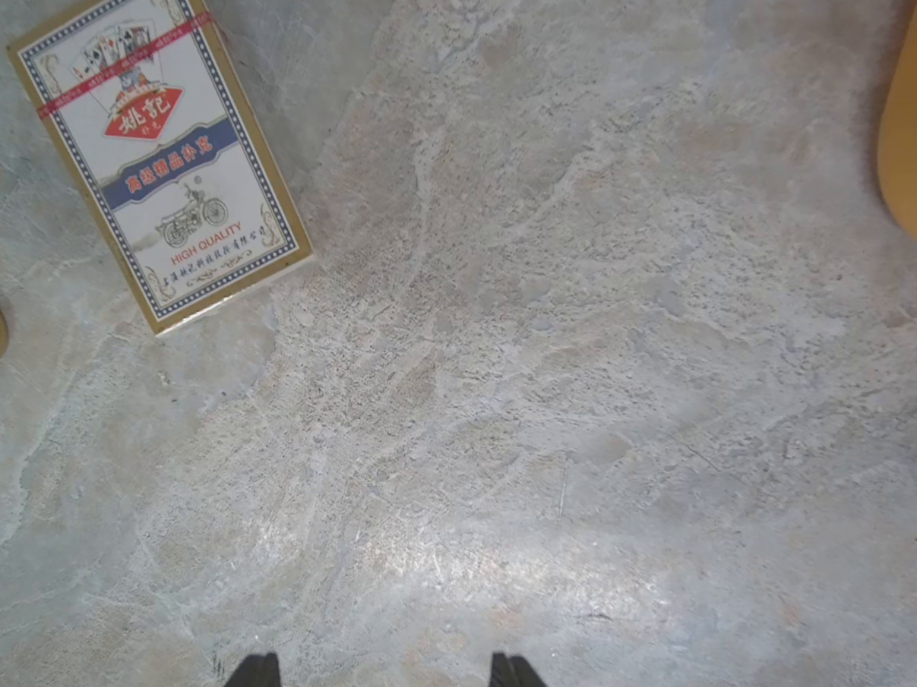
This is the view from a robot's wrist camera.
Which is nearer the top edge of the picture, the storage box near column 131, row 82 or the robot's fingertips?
the storage box near column 131, row 82
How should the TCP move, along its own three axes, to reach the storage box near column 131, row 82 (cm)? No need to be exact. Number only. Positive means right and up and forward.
-8, 9, 11
